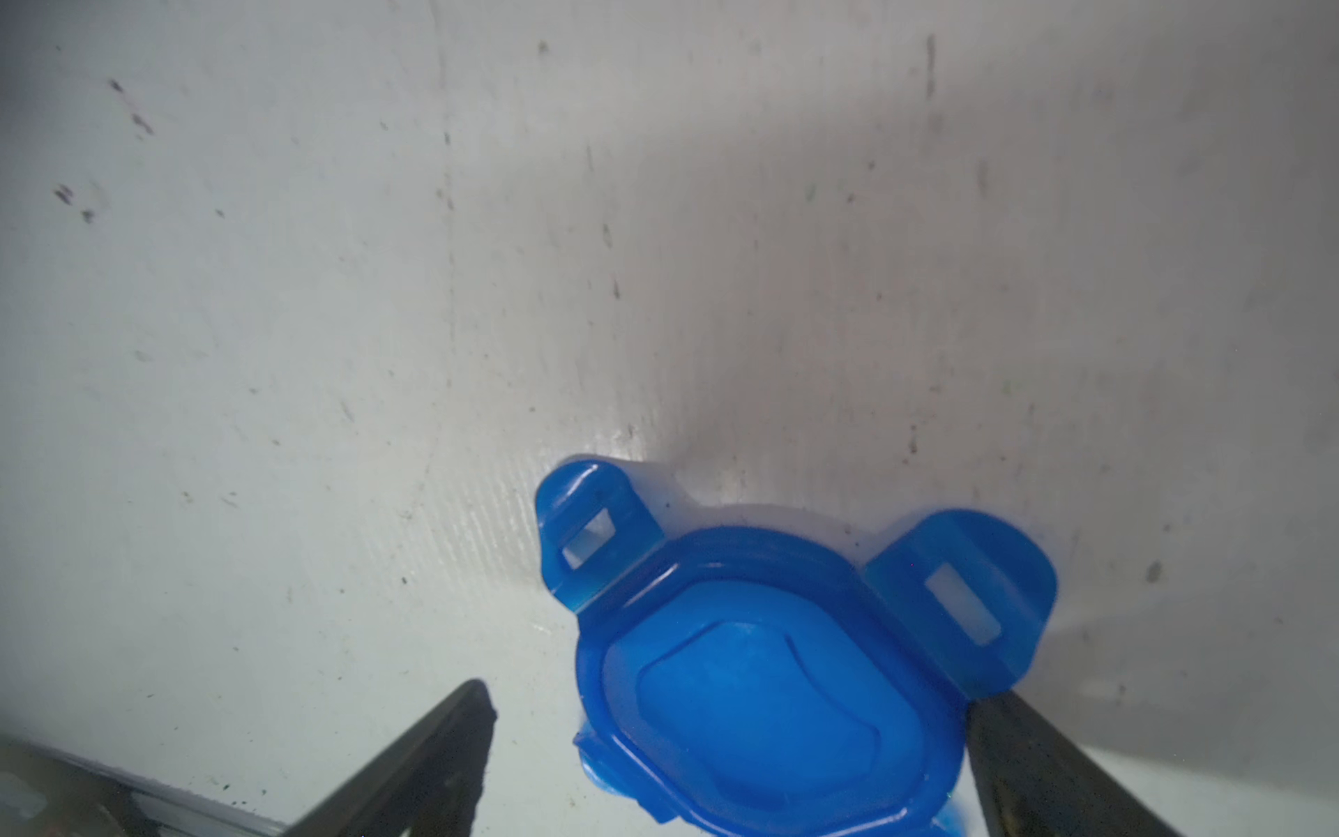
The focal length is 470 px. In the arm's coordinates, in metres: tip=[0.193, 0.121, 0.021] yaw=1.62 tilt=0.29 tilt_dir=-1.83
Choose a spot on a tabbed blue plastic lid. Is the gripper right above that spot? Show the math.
Tabbed blue plastic lid: at (760, 674)
Going straight down, the gripper lands at: (712, 699)
Error right in the picture ≈ 0.010 m
Error up in the picture ≈ 0.007 m
Picture right, in the arm's axes = (cos(yaw), sin(yaw)) = (cos(1.62), sin(1.62)) = (-0.049, 0.999)
Picture up, in the arm's axes = (-sin(yaw), cos(yaw)) = (-0.999, -0.049)
Move = error right · picture right + error up · picture up = 0.010 · (-0.049, 0.999) + 0.007 · (-0.999, -0.049) = (-0.007, 0.010) m
New position = tip + move = (0.193, 0.121) + (-0.007, 0.010) = (0.186, 0.131) m
Distance to move = √((-0.007)² + 0.010²) = 0.012 m
Lined up (within 0.02 m)? 0.012 < 0.02, so yes
